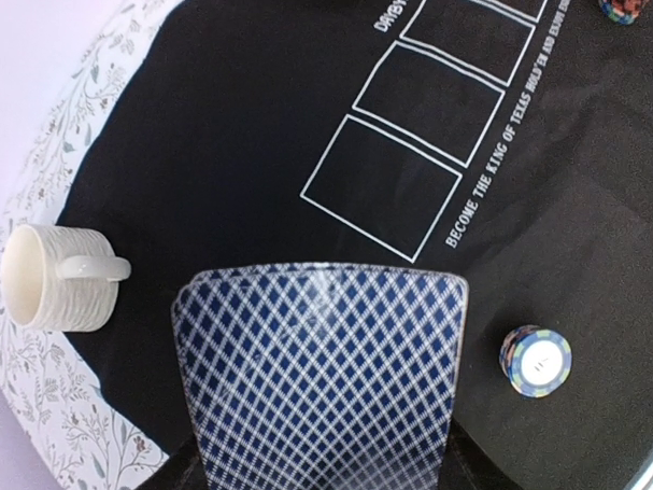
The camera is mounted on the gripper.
point [391, 395] depth - 2.7 inches
point [136, 449] z distance from camera - 11.3 inches
camera-to-point [424, 36] distance - 10.1 inches
